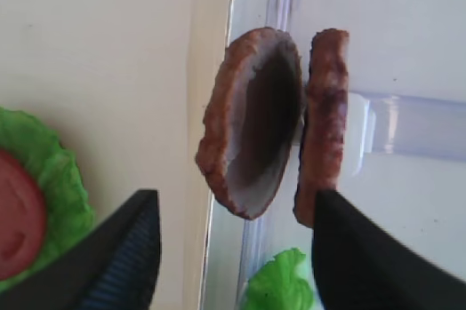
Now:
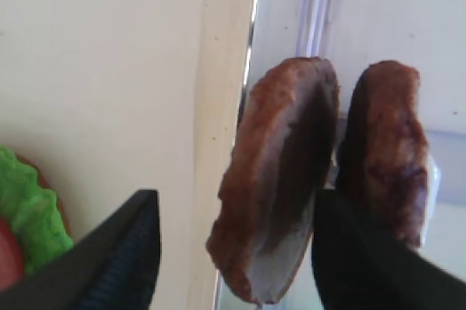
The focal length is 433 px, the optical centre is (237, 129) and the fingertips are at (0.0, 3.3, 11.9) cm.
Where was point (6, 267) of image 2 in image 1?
[33, 215]
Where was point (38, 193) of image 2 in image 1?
[60, 152]
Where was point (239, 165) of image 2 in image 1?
[217, 96]
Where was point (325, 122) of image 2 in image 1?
[287, 82]
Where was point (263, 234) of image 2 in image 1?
[236, 147]
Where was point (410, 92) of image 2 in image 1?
[339, 44]
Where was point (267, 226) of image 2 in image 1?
[238, 142]
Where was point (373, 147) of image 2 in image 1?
[311, 78]
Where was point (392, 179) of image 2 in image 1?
[322, 97]
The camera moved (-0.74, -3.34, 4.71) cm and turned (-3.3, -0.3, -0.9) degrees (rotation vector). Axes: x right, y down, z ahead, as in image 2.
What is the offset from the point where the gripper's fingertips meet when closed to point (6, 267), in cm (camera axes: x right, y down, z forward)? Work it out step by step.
In image 1: (33, 215)
Lens distortion: small
Without the rotation = (33, 215) rotated by (3.3, 0.3, 0.9) degrees = (37, 186)
Shift in y = 186 − 267 = -81 px
Pixels from centre = 186 − 129 = 57 px
Depth = (focal length × move down − pixels from centre × move ahead) ÷ shift = (433 × (-3.34) − 57 × 4.71) ÷ (-81) = (-1446.22 − 268.47) ÷ (-81) = -1714.69 ÷ (-81) = 21.2 cm
Right of the camera = (x − centre x) × depth ÷ focal length = (6 − 237) × 21.2 ÷ 433 = -11.3 cm
Down from the camera = (y − centre y) × depth ÷ focal length = (267 − 129) × 21.2 ÷ 433 = 6.8 cm
From the fingertips = (right, down, depth) − fingertips = (-11.3, 6.8, 21.2) − (0.0, 3.3, 11.9) = (-11.3, 3.5, 9.3) cm
Between the fingers? no
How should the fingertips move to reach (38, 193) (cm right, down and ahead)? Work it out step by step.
In image 1: (60, 152)
Lens distortion: small
Without the rotation = (60, 152) rotated by (3.3, 0.3, 0.9) degrees = (63, 124)
Shift in y = 124 − 193 = -69 px
Pixels from centre = 124 − 129 = -5 px
Depth = (focal length × move down − pixels from centre × move ahead) ÷ shift = (433 × (-3.34) − (-5) × 4.71) ÷ (-69) = (-1446.22 − (-23.55)) ÷ (-69) = -1422.67 ÷ (-69) = 20.6 cm
Right of the camera = (x − centre x) × depth ÷ focal length = (38 − 237) × 20.6 ÷ 433 = -9.5 cm
Down from the camera = (y − centre y) × depth ÷ focal length = (193 − 129) × 20.6 ÷ 433 = 3.0 cm
From the fingertips = (right, down, depth) − fingertips = (-9.5, 3.0, 20.6) − (0.0, 3.3, 11.9) = (-9.5, -0.3, 8.7) cm
Between the fingers? no
